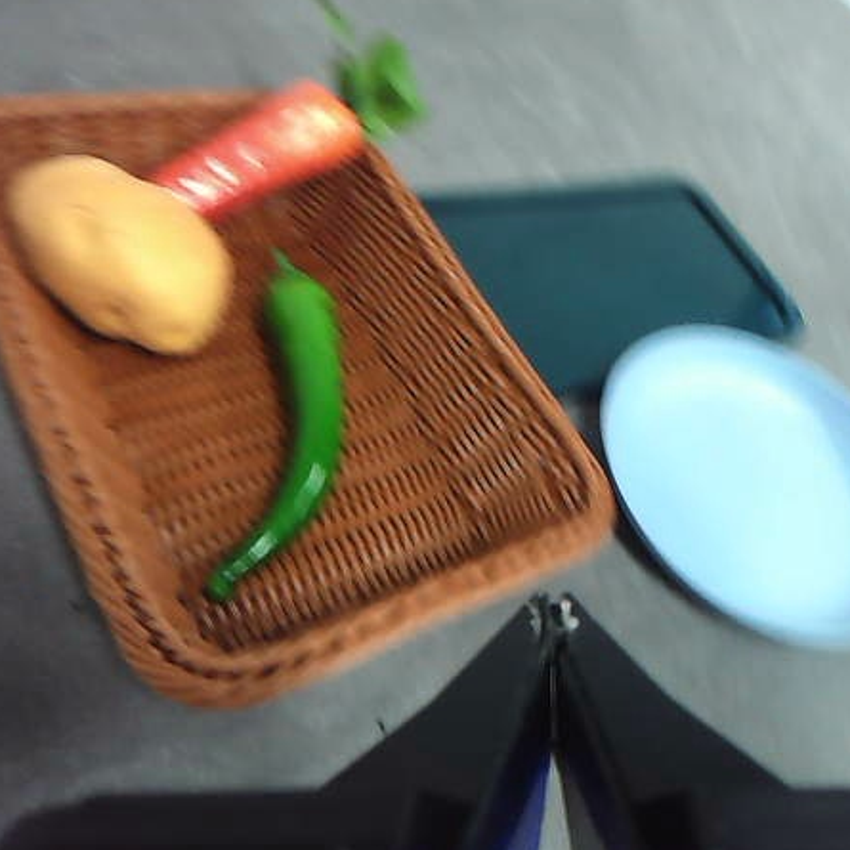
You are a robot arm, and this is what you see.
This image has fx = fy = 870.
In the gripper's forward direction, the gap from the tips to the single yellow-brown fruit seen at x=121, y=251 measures 238mm.
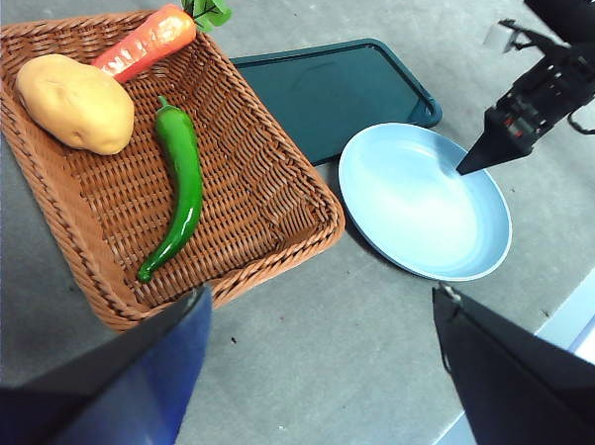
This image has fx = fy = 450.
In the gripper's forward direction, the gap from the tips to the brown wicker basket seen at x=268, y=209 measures 269mm.
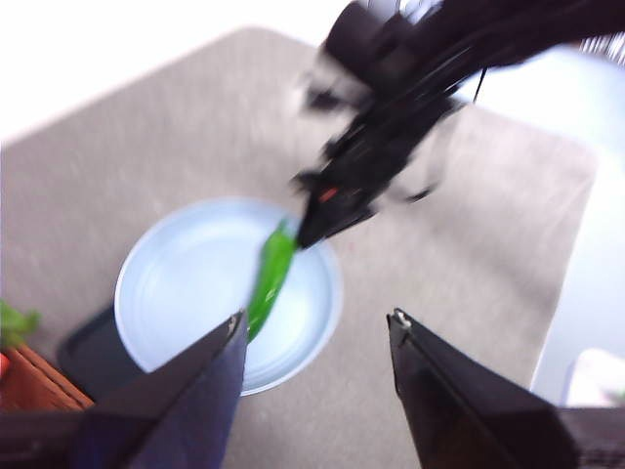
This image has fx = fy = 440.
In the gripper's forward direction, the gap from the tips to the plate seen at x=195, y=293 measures 322mm.
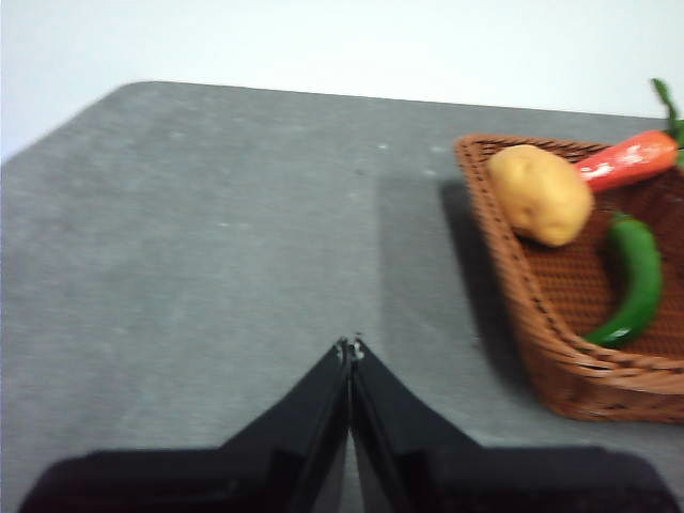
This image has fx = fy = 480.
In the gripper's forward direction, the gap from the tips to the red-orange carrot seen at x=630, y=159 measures 296mm.
